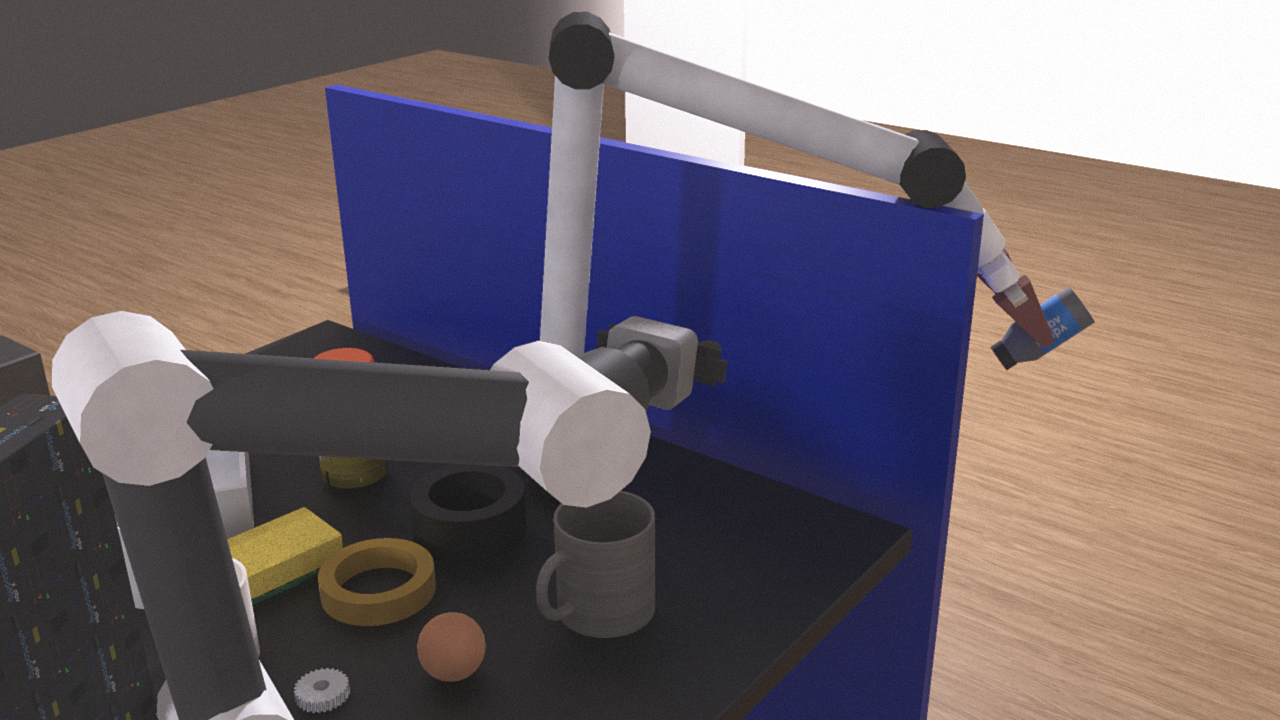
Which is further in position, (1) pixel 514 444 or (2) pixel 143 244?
(2) pixel 143 244

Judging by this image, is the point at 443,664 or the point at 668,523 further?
the point at 668,523

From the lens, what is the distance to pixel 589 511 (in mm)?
1149

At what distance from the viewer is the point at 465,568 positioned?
3.955 ft

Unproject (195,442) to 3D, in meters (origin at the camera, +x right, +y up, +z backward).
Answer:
(-0.261, -0.048, -0.737)

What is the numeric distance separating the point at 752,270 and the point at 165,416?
740 mm

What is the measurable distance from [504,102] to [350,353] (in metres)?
4.888

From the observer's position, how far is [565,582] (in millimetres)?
1102

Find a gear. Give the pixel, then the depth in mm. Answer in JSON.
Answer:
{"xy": [329, 693], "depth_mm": 1029}

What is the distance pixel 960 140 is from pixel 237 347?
3235mm

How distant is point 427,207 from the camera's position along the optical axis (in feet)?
5.318

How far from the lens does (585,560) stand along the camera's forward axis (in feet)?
3.529

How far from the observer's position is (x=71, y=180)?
494.7 centimetres

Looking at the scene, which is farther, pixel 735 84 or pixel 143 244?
pixel 143 244

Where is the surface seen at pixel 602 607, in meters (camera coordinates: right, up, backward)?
(-0.033, -0.216, -1.093)

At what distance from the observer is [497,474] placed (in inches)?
50.05

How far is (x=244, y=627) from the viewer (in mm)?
829

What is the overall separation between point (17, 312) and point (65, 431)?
3.242 metres
